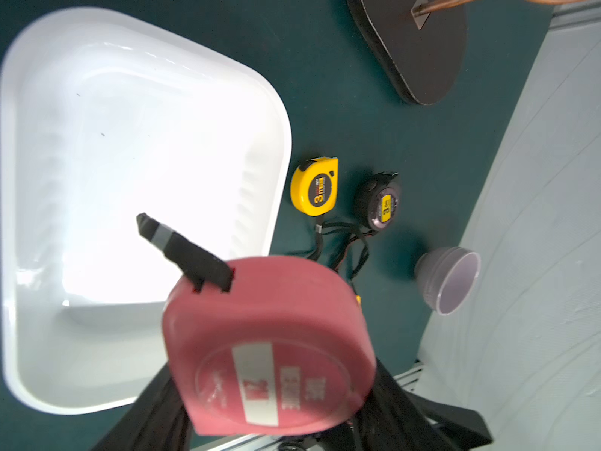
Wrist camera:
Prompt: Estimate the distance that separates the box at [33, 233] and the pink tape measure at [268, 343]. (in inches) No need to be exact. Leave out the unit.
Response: 8

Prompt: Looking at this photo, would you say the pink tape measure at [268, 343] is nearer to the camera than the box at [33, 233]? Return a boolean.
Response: True

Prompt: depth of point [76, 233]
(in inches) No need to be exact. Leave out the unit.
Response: 7

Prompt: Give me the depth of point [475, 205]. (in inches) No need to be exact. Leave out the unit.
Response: 21

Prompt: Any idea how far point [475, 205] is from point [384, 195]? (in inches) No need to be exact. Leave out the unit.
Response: 13

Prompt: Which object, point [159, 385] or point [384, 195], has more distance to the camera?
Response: point [384, 195]

